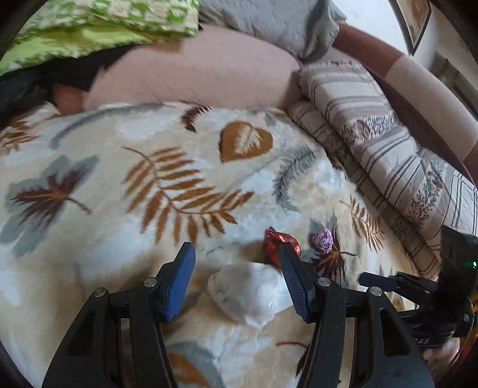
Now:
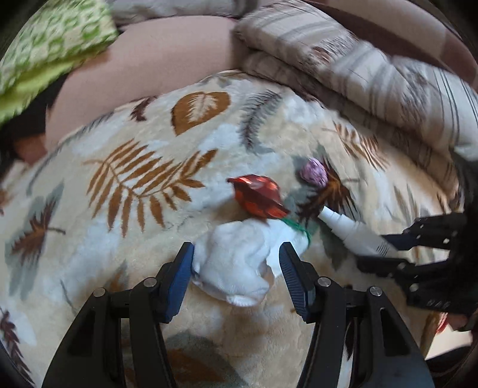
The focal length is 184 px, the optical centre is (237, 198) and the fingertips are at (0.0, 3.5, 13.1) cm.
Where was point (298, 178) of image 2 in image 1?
[309, 241]
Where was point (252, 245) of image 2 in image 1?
[270, 285]
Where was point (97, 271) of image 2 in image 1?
[121, 268]
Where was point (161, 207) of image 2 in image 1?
[197, 229]
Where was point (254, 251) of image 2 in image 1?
[270, 289]
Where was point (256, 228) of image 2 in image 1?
[274, 274]
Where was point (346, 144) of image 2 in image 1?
[354, 220]
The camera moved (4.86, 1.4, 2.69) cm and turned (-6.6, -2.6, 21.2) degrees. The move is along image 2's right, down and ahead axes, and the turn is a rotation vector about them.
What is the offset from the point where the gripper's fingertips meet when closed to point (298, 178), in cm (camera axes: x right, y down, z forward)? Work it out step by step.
In image 1: (309, 241)
Lens distortion: too large to triangulate
Depth ≈ 21.0 cm
Right of the camera ≈ 7.2 cm
Down from the camera ≈ -2.4 cm
From the fingertips = (right, down, depth) - fingertips = (7.2, -2.4, 21.0) - (0.0, 3.5, 13.1) = (7.2, -5.9, 7.9) cm
Between the fingers? no
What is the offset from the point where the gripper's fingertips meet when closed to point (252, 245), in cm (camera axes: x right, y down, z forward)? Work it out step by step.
In image 1: (270, 285)
Lens distortion: too large to triangulate
Depth ≈ 11.5 cm
Right of the camera = (x - centre x) × depth / focal length = (252 - 237) × 11.5 / 184 = 0.9 cm
Down from the camera = (y - centre y) × depth / focal length = (245 - 198) × 11.5 / 184 = 2.9 cm
From the fingertips = (right, down, depth) - fingertips = (0.9, 2.9, 11.5) - (0.0, 3.5, 13.1) = (0.9, -0.6, -1.6) cm
Between the fingers? yes
